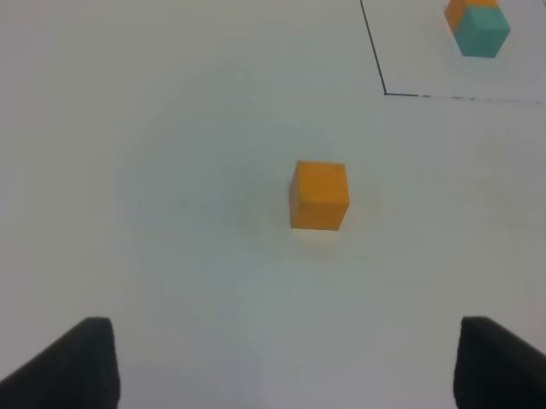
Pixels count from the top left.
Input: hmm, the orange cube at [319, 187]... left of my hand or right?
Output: right
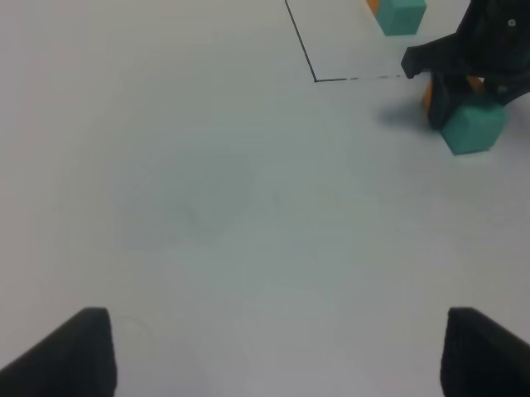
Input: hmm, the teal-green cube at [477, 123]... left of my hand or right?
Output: right
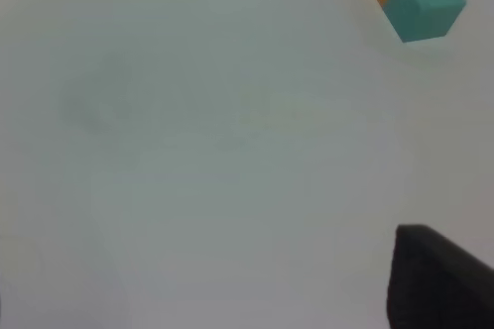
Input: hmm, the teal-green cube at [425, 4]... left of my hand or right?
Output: right
